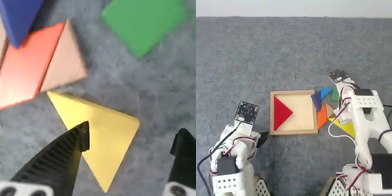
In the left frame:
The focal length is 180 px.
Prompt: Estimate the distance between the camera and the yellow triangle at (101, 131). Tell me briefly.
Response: 135 millimeters or so.

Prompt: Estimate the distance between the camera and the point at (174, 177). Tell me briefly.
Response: 80 millimeters or so.

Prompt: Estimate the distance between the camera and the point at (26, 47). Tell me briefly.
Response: 111 millimeters or so.

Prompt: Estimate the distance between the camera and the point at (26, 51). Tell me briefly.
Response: 112 millimeters or so.

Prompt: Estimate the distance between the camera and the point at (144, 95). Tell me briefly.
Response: 131 millimeters or so.

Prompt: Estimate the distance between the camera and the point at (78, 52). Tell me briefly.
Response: 112 millimeters or so.

